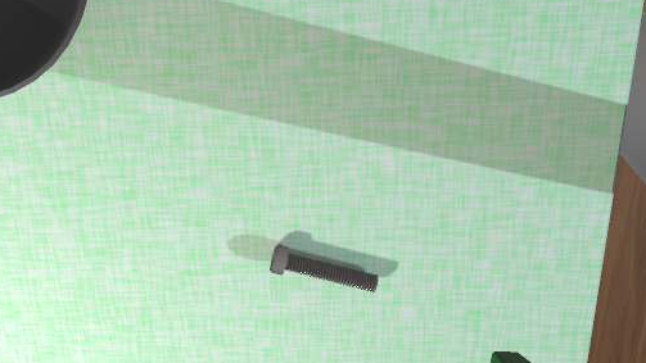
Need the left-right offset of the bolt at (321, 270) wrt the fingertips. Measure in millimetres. 42 millimetres to the right, more or less.
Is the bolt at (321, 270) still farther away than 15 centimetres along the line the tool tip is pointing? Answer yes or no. yes
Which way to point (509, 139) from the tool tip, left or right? I'm going with right.
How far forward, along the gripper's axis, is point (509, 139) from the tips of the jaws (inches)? 11.4 inches or so.
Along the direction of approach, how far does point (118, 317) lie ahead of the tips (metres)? About 0.304 metres along the axis.
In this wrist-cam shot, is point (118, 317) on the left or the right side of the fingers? Going by the photo, left.
